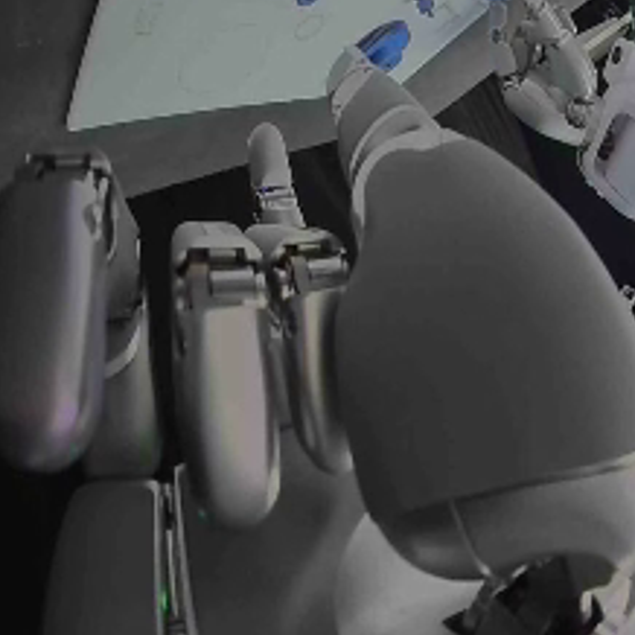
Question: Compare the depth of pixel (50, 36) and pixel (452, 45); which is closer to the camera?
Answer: pixel (50, 36)

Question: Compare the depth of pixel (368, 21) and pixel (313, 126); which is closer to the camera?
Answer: pixel (368, 21)

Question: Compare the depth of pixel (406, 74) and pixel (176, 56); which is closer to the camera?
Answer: pixel (176, 56)

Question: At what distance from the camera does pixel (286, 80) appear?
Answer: 28.7 centimetres

